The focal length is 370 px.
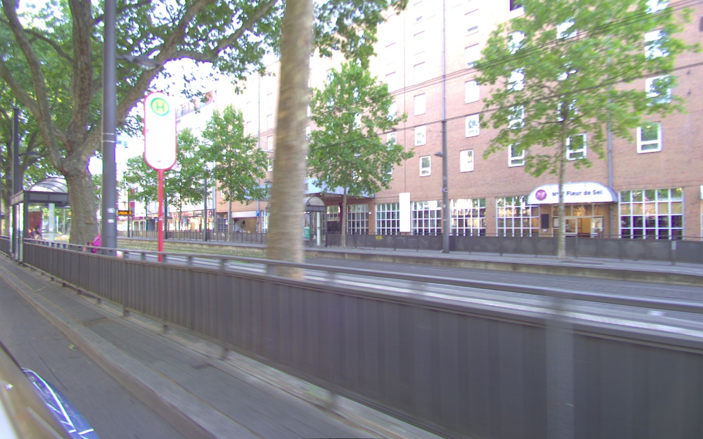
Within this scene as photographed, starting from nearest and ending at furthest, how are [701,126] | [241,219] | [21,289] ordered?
[21,289] → [701,126] → [241,219]

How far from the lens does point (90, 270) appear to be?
21.7 feet

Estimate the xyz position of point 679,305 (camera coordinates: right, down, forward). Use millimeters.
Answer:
(6436, 1639, 7047)

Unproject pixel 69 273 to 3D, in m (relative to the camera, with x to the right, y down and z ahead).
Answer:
(-5.79, 1.14, 7.65)

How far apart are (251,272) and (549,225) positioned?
23.1 m

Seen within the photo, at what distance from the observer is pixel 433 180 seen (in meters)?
31.9

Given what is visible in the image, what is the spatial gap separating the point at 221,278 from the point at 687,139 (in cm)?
2651

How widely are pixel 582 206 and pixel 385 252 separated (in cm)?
1560

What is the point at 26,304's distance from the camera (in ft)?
23.5

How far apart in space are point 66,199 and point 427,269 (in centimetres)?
1379

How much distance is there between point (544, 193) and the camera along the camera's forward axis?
925 inches

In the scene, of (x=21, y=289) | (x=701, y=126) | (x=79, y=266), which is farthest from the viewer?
(x=701, y=126)

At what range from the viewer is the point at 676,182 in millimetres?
21419

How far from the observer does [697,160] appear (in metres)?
20.8

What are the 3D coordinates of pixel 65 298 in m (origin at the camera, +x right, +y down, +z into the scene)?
(-5.44, 1.52, 7.08)

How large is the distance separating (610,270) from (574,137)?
6.67m

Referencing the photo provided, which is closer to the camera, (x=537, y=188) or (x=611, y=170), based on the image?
(x=611, y=170)

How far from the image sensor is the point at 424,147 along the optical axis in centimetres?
3261

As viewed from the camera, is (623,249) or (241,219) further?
(241,219)

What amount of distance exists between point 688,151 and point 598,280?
684 inches

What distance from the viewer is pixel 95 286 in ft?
20.9

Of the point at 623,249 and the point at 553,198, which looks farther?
the point at 553,198

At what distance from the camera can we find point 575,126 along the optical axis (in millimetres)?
14116
